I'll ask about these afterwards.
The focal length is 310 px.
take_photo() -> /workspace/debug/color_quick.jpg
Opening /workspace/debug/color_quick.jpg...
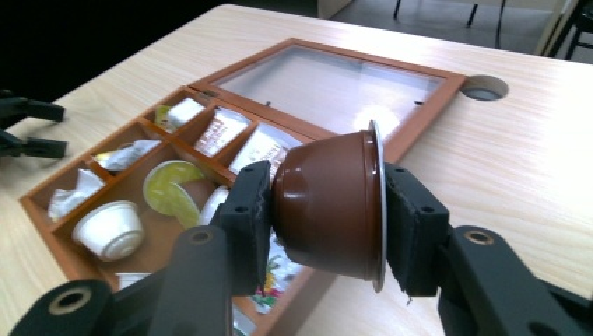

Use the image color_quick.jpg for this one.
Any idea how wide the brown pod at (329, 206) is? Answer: 1.2 inches
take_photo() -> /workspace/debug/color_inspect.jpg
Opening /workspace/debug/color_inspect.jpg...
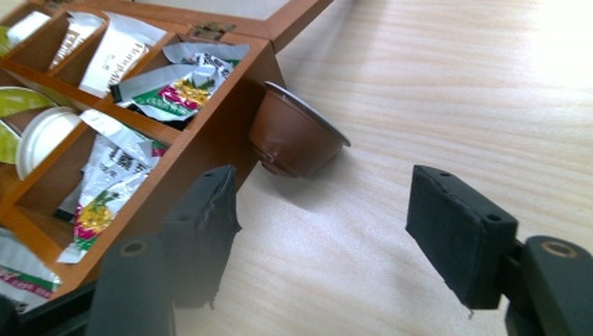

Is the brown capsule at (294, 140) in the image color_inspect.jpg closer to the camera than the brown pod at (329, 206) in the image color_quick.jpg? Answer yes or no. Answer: no
